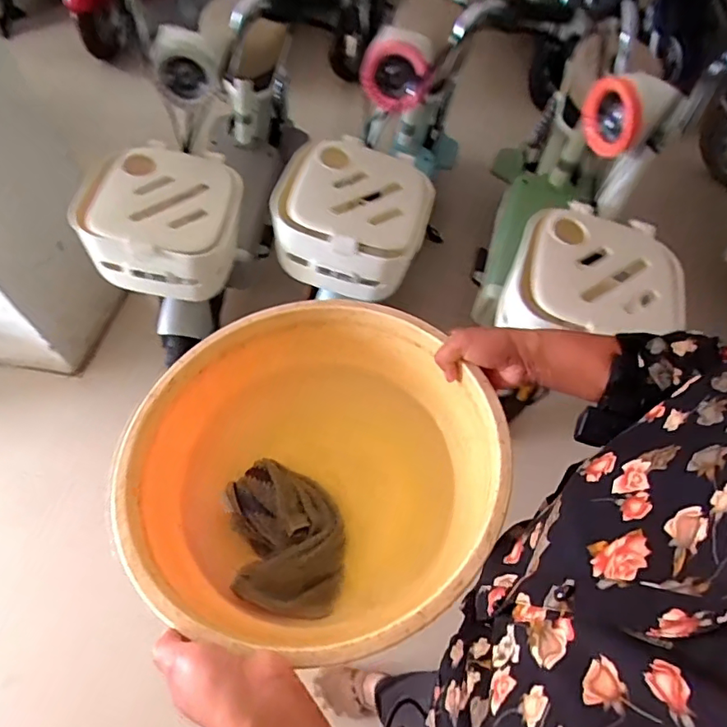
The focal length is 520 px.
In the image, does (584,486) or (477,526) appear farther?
(477,526)

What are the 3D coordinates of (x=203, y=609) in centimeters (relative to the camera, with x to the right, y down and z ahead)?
(-14.1, 21.7, 45.9)

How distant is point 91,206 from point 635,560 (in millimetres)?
1120

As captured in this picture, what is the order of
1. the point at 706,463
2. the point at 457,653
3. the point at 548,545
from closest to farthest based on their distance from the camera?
the point at 706,463, the point at 548,545, the point at 457,653

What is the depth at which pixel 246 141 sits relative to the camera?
181.7 cm

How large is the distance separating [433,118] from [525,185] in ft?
2.26

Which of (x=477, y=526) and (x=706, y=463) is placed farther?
(x=477, y=526)

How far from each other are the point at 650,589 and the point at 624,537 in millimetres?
35

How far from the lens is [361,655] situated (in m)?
0.39

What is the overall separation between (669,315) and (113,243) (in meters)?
1.10

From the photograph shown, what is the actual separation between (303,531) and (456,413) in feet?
0.67

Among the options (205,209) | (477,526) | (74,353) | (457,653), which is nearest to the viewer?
(457,653)

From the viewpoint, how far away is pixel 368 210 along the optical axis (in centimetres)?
108.8

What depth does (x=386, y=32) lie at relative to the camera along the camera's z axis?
107.7 centimetres

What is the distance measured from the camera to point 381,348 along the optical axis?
2.037ft

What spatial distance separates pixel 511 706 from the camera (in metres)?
0.27

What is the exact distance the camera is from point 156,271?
1.10 m

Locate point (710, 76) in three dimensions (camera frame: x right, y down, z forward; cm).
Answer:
(56.8, -47.0, 85.1)

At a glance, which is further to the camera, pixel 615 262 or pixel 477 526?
pixel 615 262

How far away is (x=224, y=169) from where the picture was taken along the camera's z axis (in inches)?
46.24

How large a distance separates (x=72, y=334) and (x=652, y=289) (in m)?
1.69

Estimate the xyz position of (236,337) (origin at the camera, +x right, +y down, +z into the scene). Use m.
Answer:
(-0.148, -0.030, 0.608)

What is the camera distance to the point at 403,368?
622 millimetres
